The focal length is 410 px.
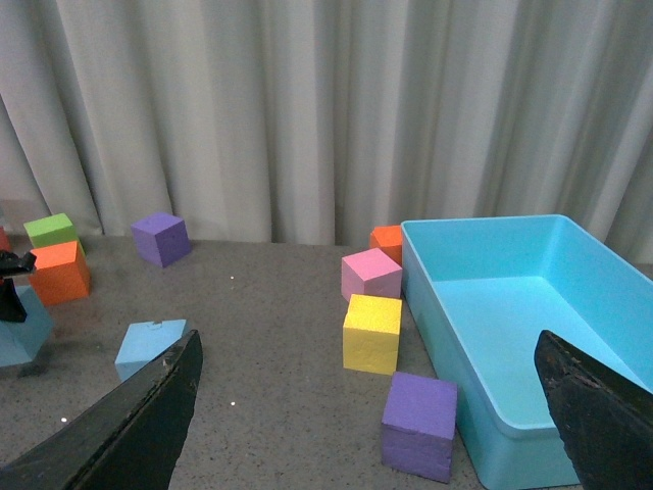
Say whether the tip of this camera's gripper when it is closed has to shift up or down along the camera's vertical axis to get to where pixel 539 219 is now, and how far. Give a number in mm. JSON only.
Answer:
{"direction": "up", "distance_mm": 65}

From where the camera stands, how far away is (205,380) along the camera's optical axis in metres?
0.444

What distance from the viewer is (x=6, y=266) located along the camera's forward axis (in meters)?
0.386

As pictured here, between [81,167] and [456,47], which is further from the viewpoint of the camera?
[81,167]

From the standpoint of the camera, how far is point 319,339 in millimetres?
497

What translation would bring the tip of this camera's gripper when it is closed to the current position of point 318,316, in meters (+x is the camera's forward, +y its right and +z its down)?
(0.433, -0.019, 0.065)

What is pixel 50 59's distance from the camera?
591 millimetres

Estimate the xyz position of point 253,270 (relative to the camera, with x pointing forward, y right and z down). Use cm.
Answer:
(63.0, -11.4, 3.1)

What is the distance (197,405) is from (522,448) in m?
0.302

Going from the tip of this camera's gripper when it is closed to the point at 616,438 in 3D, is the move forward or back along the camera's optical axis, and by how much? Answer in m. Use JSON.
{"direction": "back", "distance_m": 0.025}

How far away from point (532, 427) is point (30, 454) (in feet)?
0.986

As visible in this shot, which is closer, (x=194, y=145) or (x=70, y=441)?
(x=70, y=441)

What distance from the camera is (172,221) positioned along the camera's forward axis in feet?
2.094

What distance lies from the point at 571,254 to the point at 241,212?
498 millimetres

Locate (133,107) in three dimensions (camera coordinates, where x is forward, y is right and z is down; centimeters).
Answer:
(58.7, -28.2, -20.7)

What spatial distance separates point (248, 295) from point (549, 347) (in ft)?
1.667

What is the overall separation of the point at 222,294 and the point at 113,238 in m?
0.283

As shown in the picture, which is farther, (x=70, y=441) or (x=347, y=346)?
(x=347, y=346)

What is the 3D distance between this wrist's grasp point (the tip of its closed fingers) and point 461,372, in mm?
296

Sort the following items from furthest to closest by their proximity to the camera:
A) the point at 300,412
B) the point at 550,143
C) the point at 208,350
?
the point at 550,143, the point at 208,350, the point at 300,412

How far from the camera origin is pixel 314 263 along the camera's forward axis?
0.645m

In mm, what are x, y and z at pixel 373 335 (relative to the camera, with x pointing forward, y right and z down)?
(421, 48, 88)

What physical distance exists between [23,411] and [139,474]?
45.3 cm

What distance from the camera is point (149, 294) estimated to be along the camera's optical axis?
1.898 feet

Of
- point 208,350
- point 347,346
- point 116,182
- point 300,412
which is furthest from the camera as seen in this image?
point 116,182

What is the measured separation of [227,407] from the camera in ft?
1.352

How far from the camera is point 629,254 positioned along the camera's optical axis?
69.2 cm
